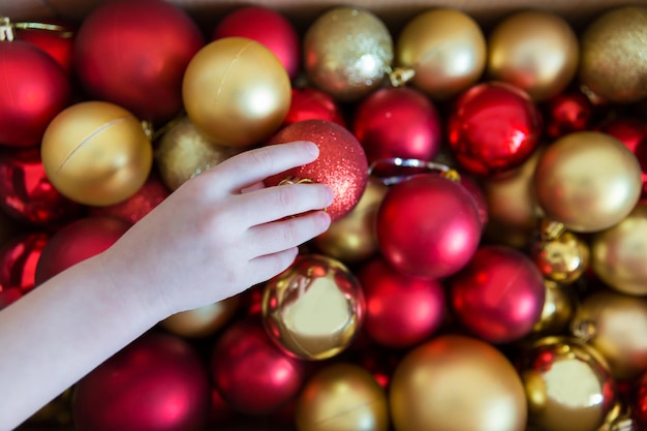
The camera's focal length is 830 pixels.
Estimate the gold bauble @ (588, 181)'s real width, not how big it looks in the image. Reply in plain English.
The gold bauble @ (588, 181) measures 0.061 metres across.
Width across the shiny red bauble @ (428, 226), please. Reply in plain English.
To grasp the shiny red bauble @ (428, 226), the gripper must open about 0.057 metres.
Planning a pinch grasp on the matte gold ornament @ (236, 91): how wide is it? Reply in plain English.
For the matte gold ornament @ (236, 91), the width is 0.060 metres.
